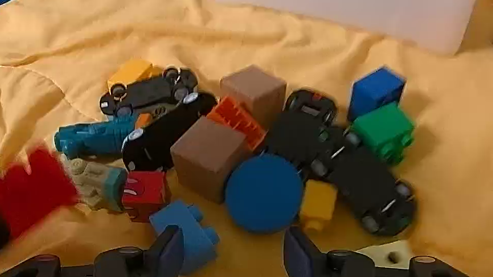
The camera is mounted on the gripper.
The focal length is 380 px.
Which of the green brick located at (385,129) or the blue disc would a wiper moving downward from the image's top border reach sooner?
the green brick
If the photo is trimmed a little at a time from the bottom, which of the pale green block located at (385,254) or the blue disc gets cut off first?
the pale green block
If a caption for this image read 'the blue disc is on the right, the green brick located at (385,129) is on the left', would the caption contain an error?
yes
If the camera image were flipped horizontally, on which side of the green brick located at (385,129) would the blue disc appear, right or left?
right
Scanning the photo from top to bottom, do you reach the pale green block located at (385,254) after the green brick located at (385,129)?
yes
